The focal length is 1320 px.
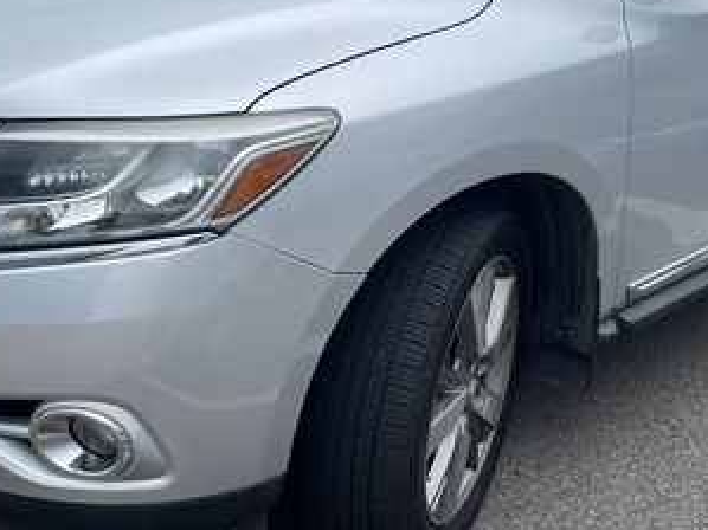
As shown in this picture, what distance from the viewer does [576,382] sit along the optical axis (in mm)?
3062

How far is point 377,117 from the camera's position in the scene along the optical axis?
230 cm

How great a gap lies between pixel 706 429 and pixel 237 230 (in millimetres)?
1810

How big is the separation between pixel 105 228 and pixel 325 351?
19.4 inches

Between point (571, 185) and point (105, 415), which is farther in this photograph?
point (571, 185)

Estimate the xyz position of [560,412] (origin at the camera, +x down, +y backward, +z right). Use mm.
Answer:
(392, -3540, 549)

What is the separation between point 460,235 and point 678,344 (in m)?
1.62

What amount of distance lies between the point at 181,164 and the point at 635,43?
121cm

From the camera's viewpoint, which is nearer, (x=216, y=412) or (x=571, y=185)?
(x=216, y=412)

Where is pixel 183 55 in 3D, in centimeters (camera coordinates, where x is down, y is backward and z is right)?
(-36, -228, -30)

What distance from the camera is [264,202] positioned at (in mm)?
2166

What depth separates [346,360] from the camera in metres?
2.42

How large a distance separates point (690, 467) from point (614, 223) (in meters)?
0.74

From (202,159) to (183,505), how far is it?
0.59 meters

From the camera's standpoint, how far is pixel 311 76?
2.28 metres

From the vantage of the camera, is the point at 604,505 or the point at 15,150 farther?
the point at 604,505

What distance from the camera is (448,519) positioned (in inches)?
111

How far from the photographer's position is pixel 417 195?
2378 mm

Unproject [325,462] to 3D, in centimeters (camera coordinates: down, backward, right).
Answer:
(36, -249, -5)

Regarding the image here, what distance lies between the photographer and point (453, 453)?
2794 mm

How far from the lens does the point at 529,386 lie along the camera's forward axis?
369 cm
